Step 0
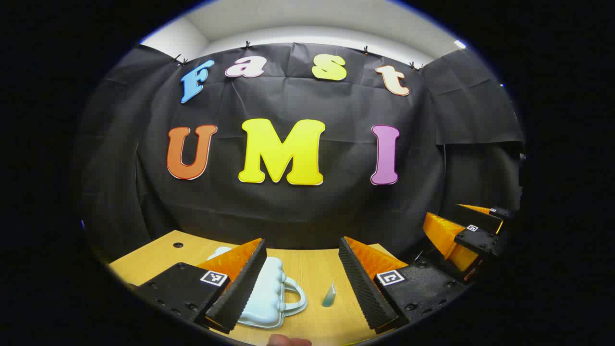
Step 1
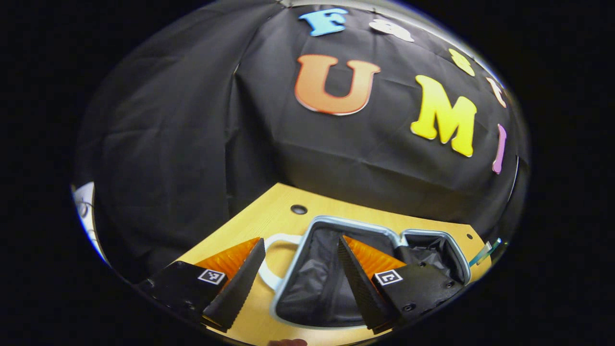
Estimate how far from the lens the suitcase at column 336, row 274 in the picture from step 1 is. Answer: Estimated at 18.2 cm.
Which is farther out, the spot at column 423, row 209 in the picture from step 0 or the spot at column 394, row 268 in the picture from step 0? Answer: That would be the spot at column 423, row 209 in the picture from step 0.
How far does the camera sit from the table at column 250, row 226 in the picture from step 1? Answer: Looks like 30.2 cm.
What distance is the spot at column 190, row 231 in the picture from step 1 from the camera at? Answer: About 49.7 cm from the camera.
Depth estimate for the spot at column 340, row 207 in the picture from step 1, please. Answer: It's roughly 47.7 cm from the lens.
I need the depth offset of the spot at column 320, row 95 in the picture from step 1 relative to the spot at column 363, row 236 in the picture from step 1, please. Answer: It's 16.9 cm farther away.
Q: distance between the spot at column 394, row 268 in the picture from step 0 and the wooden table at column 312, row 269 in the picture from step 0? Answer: approx 42.7 cm
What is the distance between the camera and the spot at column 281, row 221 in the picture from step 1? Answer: Around 35.1 cm.
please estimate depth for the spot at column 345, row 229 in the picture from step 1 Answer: Depth: 30.1 cm.
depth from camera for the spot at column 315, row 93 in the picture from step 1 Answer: Roughly 45.9 cm.
